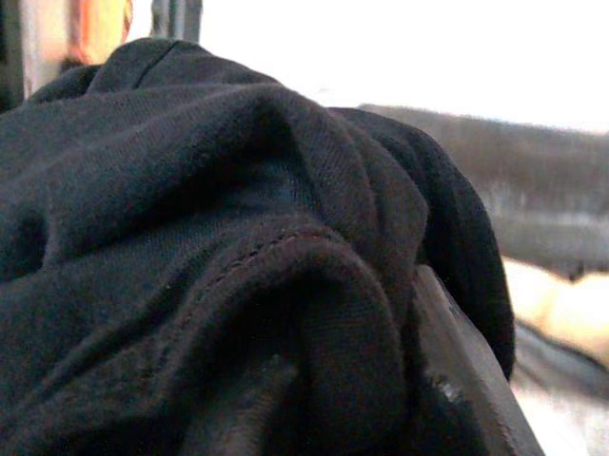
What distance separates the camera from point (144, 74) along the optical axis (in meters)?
0.089

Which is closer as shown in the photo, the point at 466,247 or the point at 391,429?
the point at 391,429

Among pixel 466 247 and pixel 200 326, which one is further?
pixel 466 247

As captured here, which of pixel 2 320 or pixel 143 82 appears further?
pixel 143 82

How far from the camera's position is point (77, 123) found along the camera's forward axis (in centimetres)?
7.5

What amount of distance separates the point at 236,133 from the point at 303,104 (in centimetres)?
1.1

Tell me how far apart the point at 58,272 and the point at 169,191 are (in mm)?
23

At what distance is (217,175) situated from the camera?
6.3 cm

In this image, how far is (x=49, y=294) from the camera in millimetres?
61

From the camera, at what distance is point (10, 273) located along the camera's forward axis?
67 mm

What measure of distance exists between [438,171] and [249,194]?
50mm

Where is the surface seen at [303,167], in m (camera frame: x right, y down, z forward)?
(0.000, -0.009, 0.063)

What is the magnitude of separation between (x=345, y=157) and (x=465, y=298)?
59mm

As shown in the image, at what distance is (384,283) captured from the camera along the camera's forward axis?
0.205ft

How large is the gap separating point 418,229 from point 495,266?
0.031 m

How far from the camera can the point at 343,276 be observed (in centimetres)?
5.4

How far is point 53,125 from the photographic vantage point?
0.078 metres

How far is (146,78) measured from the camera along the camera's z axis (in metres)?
0.088

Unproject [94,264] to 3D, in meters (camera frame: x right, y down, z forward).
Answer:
(-0.034, 0.007, 0.062)

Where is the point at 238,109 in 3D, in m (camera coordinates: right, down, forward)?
(-0.010, -0.018, 0.060)
